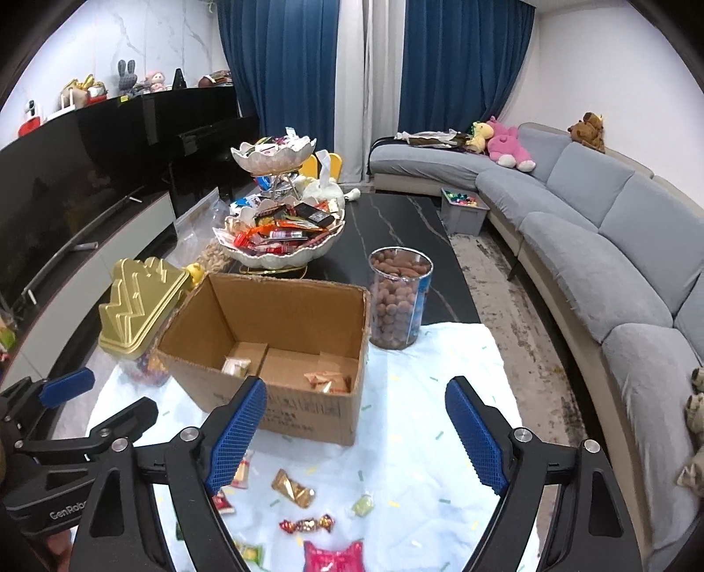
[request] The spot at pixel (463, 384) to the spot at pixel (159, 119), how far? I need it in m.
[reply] approx. 2.135 m
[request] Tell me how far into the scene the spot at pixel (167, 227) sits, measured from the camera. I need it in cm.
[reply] approx. 138.5 cm
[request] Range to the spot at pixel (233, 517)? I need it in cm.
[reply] approx. 23.4 cm
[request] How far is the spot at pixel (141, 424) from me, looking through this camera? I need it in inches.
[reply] approx. 4.2 in
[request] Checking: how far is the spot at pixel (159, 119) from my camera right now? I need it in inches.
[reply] approx. 44.8 in
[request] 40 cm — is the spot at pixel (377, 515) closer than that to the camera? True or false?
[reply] true
